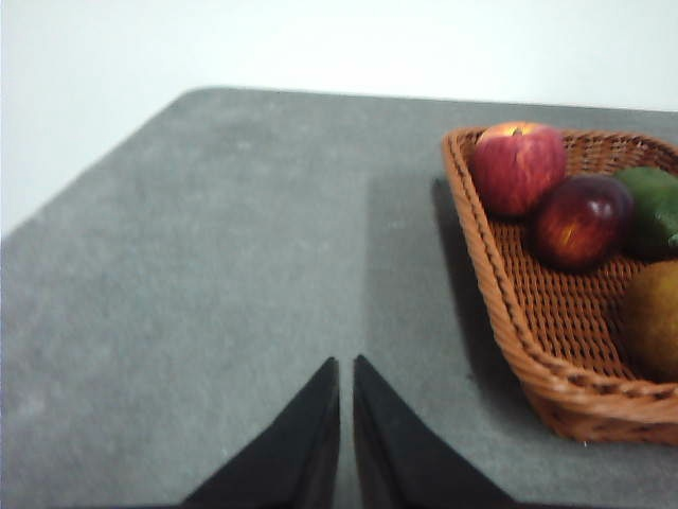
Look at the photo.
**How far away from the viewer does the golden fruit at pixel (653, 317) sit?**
Approximately 24.6 centimeters.

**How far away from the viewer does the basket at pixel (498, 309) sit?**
Approximately 21.9 centimeters.

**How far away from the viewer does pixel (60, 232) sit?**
Approximately 37.1 centimeters.

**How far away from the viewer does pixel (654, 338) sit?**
Approximately 24.3 centimeters.

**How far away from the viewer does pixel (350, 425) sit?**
Approximately 23.7 centimeters.

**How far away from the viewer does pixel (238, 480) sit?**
Approximately 7.3 centimeters.

